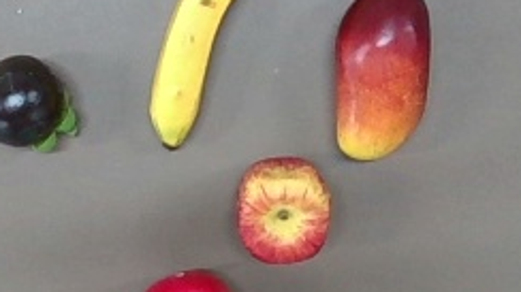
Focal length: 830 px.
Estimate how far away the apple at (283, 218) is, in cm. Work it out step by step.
Actual size ≈ 7.0 cm
Edges: (283, 158), (283, 263)
Size in pixels = 263 - 158 = 105 px
Distance = focal length × actual size / size in pixels = 830 × 7.0 / 105 = 55.3 cm
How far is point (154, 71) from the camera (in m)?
0.596
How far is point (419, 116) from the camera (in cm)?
56.2
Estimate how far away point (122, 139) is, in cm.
60.4
